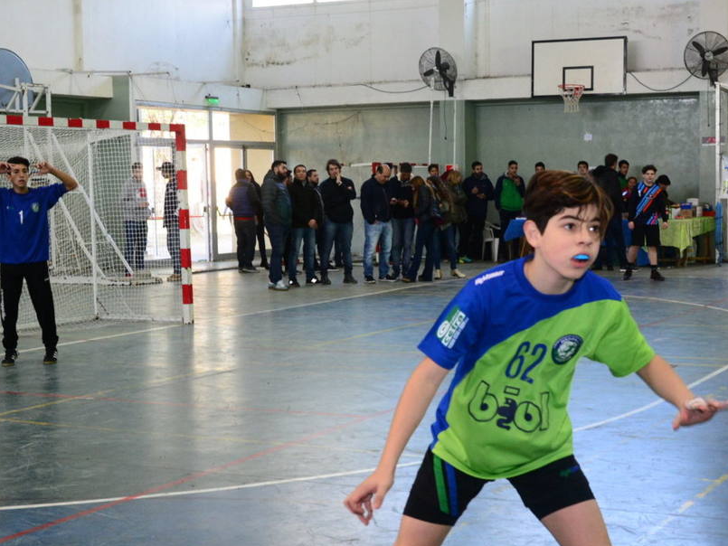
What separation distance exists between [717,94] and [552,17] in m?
4.26

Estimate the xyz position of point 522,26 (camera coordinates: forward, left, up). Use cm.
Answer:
(2725, -342, 531)

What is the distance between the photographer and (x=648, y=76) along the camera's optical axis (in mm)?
25932

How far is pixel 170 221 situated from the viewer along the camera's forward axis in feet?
68.1

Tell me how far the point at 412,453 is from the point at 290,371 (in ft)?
11.6

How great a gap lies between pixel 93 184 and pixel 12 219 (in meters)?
6.62

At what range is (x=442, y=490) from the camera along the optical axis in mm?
3558

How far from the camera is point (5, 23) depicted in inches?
906

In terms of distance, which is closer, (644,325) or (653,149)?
(644,325)

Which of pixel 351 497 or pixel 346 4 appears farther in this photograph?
pixel 346 4

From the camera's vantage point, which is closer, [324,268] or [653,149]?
[324,268]

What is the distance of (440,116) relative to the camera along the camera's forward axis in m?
28.0

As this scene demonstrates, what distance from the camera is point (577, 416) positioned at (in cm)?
860

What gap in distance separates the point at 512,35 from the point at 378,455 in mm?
20965

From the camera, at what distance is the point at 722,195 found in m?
23.6

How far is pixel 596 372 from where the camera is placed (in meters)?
10.5

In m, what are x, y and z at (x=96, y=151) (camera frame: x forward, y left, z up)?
(19.92, 4.20, 1.90)

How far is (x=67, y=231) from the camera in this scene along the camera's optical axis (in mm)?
17852

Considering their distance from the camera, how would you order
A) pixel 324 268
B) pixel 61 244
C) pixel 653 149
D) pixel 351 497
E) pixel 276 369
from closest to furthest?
pixel 351 497, pixel 276 369, pixel 61 244, pixel 324 268, pixel 653 149

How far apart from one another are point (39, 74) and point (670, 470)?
749 inches

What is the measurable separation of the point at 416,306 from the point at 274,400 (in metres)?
7.31

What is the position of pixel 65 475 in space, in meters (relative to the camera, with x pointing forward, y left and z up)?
(7.11, 1.69, -1.15)

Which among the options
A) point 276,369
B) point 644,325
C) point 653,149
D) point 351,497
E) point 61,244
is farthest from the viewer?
point 653,149
